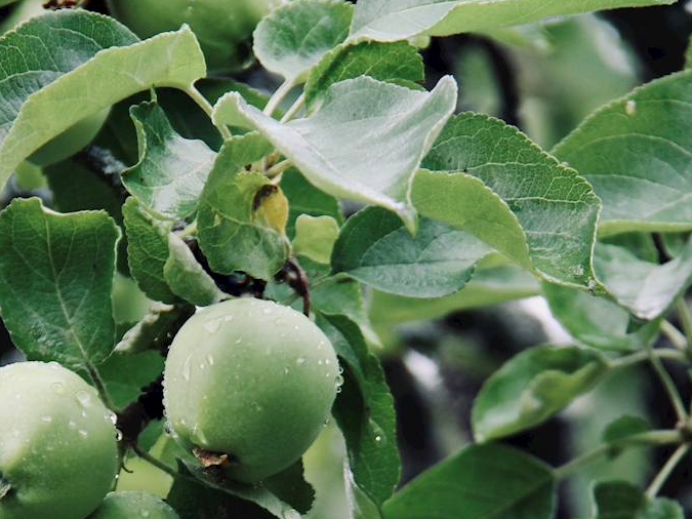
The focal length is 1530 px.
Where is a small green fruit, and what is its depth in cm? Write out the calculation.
Position in the image: (249, 386)
Opposite edges: (228, 476), (270, 302)
Size in the image = sqrt((270 - 228)^2 + (476 - 302)^2) = 179 px
Actual size: about 4.7 cm
Depth = focal length * actual size / size in the image = 1530 * 4.7 / 179 = 40.2 cm
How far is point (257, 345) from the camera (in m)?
0.394
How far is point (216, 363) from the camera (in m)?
0.395
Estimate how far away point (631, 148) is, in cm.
49.7
